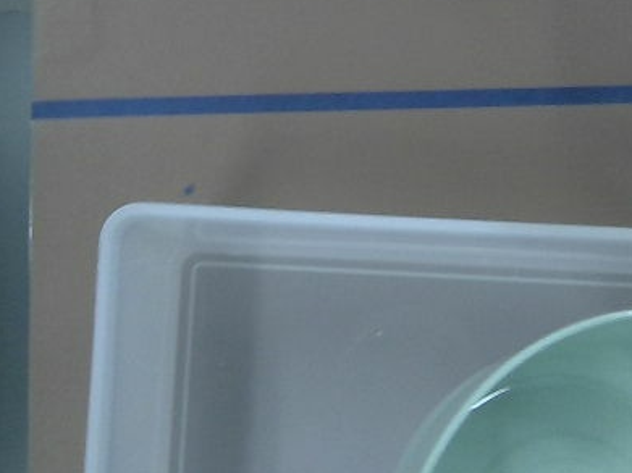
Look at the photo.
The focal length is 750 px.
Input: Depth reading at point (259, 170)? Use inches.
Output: 15.2
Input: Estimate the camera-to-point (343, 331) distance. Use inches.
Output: 14.8
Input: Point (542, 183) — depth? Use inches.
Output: 15.1
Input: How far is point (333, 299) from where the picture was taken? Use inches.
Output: 14.9
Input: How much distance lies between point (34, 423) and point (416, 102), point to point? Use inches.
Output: 9.9
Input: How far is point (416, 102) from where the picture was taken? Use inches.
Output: 15.3
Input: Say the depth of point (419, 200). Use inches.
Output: 15.1
